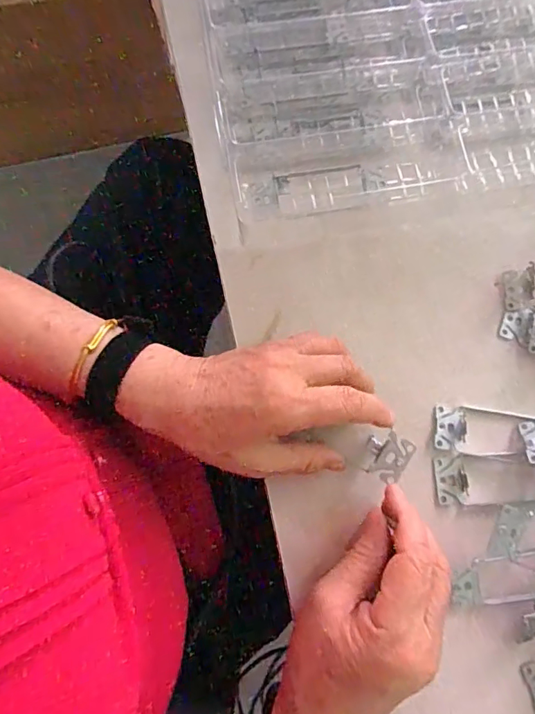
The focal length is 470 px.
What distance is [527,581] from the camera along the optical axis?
326mm

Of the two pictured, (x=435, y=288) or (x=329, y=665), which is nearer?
(x=329, y=665)

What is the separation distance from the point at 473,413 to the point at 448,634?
151 millimetres

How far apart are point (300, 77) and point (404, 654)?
1.306ft

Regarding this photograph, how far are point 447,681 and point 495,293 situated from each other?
0.279 meters

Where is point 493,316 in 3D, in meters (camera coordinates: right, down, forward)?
(0.185, -0.034, 0.368)

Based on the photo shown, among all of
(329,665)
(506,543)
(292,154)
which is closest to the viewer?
(329,665)

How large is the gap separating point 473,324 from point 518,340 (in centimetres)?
3.5

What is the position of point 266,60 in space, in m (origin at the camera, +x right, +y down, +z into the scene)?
(0.001, -0.246, 0.372)

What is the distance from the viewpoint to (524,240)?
1.236 ft

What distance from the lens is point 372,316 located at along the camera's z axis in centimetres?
37.3

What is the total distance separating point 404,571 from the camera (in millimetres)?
273

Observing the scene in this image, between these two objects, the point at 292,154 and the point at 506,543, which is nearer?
the point at 506,543

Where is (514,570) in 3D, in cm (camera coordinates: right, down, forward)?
(17.4, 14.7, 32.9)

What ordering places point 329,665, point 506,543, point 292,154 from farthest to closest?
1. point 292,154
2. point 506,543
3. point 329,665

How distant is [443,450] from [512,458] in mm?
51

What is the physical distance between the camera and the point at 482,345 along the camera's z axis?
1.194 ft

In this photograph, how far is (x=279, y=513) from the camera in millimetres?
348

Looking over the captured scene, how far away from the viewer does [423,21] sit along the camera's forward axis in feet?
1.231

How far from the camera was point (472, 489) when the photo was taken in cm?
33.9

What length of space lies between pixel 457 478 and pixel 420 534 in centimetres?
7.6

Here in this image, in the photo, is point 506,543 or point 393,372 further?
point 393,372

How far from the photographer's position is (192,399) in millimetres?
304
